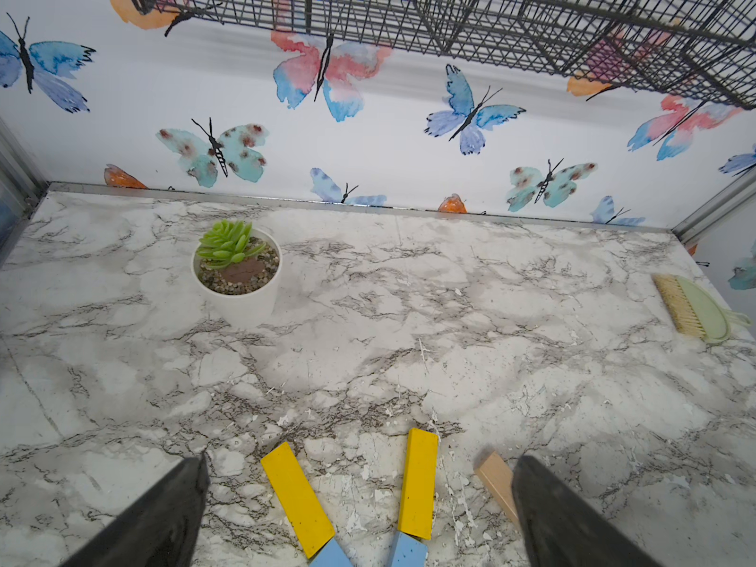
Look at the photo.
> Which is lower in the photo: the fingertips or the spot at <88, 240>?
the fingertips
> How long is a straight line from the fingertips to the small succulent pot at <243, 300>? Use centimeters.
25.5 cm
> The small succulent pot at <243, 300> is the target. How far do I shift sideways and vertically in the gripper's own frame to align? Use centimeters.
left: 11.1 cm and down: 6.7 cm
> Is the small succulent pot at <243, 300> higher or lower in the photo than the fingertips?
higher
